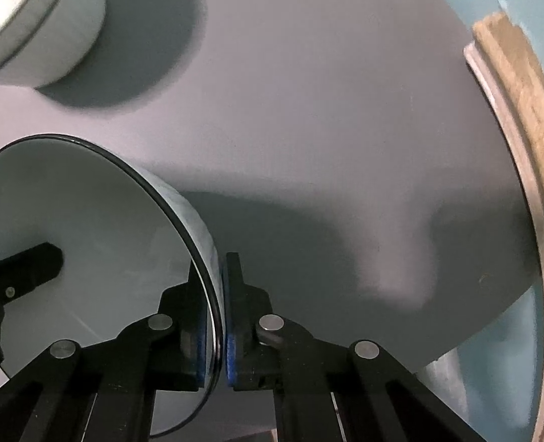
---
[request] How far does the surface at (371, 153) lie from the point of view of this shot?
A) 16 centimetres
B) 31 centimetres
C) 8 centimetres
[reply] A
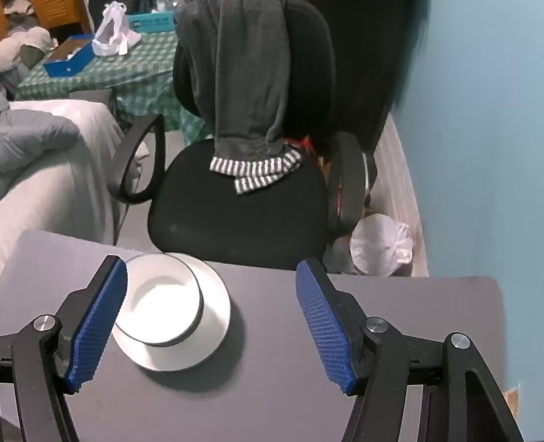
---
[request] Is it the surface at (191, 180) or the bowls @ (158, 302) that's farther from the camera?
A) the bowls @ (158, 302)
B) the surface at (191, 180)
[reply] B
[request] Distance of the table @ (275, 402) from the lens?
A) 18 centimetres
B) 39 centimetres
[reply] B
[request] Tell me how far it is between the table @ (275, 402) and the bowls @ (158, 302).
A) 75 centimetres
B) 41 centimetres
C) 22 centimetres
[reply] C
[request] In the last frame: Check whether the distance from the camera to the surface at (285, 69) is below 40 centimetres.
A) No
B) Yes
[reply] A
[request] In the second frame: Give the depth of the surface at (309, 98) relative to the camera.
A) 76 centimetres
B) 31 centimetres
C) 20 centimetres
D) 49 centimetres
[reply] A
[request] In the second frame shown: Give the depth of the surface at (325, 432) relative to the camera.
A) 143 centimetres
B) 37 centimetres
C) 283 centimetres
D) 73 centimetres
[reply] B
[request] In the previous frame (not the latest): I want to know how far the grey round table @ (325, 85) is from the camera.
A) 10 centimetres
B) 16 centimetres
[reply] B
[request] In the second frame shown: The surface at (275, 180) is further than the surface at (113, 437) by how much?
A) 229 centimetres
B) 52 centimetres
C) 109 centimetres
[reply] B
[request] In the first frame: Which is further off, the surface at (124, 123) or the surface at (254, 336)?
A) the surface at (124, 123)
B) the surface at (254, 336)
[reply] A
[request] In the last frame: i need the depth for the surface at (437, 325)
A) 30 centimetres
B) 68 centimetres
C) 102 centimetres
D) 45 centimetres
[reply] D
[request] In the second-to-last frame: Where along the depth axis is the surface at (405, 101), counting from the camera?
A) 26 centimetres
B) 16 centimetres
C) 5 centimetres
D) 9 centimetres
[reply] B
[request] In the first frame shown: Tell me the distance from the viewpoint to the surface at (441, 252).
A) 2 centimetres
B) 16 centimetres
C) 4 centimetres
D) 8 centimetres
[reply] B
